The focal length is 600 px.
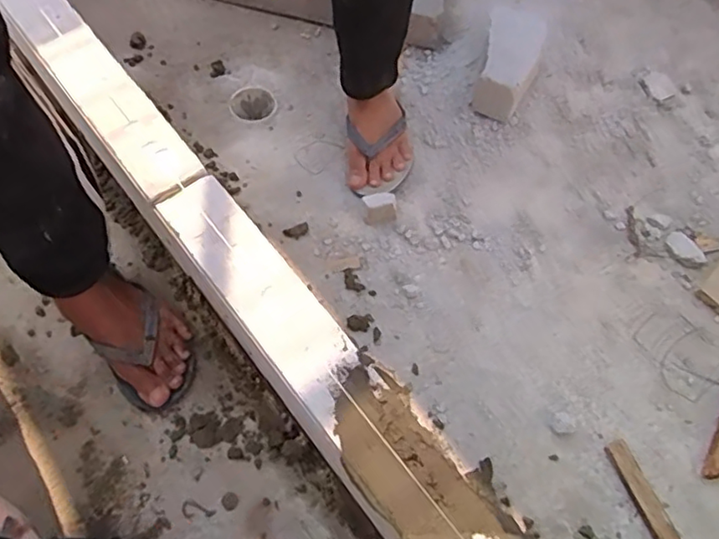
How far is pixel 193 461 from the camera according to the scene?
0.749m

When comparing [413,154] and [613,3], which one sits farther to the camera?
[613,3]

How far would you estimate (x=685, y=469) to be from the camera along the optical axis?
757 millimetres

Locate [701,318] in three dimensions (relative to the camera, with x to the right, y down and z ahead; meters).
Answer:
(0.484, 0.069, 0.850)

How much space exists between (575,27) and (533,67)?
21.3 centimetres

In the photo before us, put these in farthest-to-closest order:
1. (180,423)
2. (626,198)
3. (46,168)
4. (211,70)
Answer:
(211,70)
(626,198)
(180,423)
(46,168)

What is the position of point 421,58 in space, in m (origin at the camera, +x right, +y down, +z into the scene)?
(0.112, -0.383, 1.091)

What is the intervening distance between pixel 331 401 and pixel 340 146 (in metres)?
0.514

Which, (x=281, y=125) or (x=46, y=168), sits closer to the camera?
(x=46, y=168)

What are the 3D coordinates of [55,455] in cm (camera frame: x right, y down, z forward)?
(-37.5, 23.0, 75.0)

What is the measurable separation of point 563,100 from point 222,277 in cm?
71.7

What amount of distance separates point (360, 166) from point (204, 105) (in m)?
0.301

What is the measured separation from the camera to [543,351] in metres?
0.829

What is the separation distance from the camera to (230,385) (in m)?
0.798

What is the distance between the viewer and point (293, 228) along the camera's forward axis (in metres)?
0.917

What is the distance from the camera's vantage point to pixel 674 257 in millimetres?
898

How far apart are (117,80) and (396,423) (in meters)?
0.533

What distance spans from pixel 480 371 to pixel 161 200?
0.461 m

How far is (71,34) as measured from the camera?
2.543 ft

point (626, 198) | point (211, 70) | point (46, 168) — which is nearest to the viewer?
point (46, 168)

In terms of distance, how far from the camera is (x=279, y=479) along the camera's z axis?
2.430 ft

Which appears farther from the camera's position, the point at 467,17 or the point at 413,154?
the point at 467,17

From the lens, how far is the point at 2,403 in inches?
30.74
